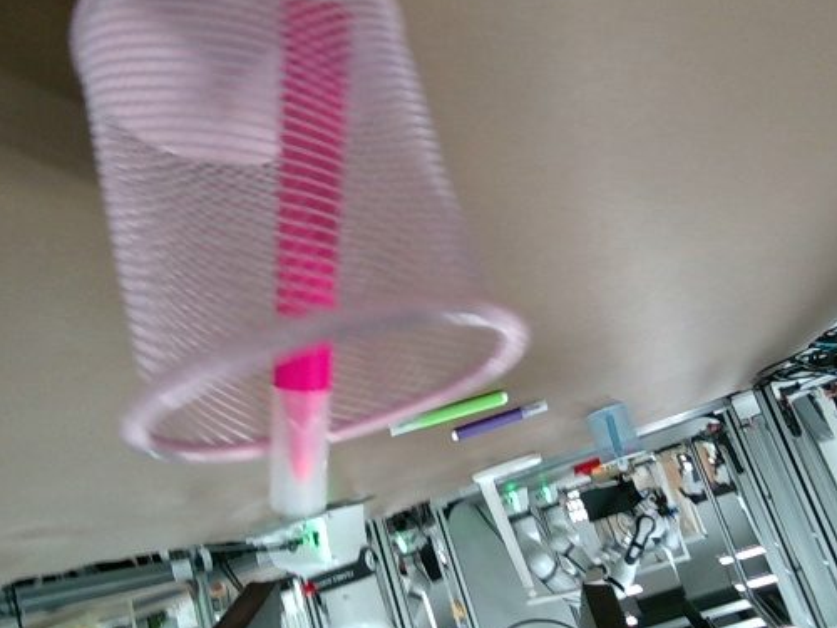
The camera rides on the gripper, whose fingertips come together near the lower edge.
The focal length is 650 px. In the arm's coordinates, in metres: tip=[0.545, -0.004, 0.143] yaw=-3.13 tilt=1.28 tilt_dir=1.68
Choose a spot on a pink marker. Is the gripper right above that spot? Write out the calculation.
Pink marker: at (317, 20)
Where the gripper would land: (282, 118)
Offset right in the picture ~ 0.020 m
Offset up in the picture ~ 0.059 m
Picture right, in the arm's axes = (cos(yaw), sin(yaw)) = (cos(-3.13), sin(-3.13)) = (-1.000, -0.012)
Picture up, in the arm's axes = (-sin(yaw), cos(yaw)) = (0.012, -1.000)
Move = offset right * picture right + offset up * picture up = 0.020 * (-1.000, -0.012) + 0.059 * (0.012, -1.000) = (-0.019, -0.059) m
Target = tip + move = (0.545, -0.004) + (-0.019, -0.059) = (0.526, -0.063) m
Distance to move = sqrt((-0.019)**2 + (-0.059)**2) = 0.062 m
Lined up (within 0.02 m)? 0.062 >= 0.02, so no
